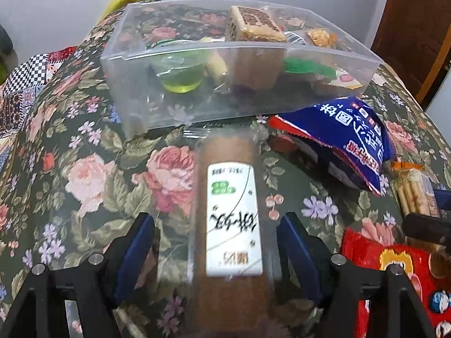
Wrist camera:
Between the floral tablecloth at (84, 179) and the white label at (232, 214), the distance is 12 centimeters.
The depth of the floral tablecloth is 14 centimeters.
